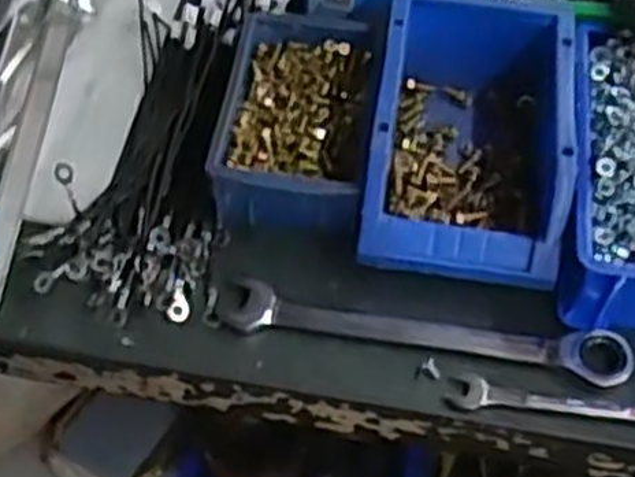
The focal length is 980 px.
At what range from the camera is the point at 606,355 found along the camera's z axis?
0.55 meters

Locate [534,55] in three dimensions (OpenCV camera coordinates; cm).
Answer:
(14.7, -12.4, 66.2)

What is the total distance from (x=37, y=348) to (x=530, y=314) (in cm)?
27.9

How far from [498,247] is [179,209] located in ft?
0.63

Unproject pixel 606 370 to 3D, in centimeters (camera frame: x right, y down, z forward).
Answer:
(16.1, 7.3, 54.6)

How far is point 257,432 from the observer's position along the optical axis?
31.15 inches

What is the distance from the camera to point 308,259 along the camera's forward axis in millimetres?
584

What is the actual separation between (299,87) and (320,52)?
0.03 m

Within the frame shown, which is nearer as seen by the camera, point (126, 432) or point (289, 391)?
point (289, 391)

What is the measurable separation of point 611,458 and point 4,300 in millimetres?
347

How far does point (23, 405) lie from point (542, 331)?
1.865ft

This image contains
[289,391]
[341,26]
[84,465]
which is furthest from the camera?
[84,465]

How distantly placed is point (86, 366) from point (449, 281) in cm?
21.2

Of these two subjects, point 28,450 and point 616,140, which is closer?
point 616,140

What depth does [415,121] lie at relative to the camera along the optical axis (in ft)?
2.12

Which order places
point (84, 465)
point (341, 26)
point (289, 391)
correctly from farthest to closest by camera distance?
point (84, 465)
point (341, 26)
point (289, 391)

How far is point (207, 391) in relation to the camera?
21.28 inches

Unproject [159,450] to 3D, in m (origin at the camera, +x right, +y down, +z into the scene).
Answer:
(-0.146, 0.196, 0.907)

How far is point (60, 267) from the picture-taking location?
0.56m

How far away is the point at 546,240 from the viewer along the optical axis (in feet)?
1.78

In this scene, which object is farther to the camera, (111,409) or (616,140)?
(111,409)

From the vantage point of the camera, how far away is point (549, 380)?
53.7 centimetres

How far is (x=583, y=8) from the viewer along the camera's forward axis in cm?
62.8
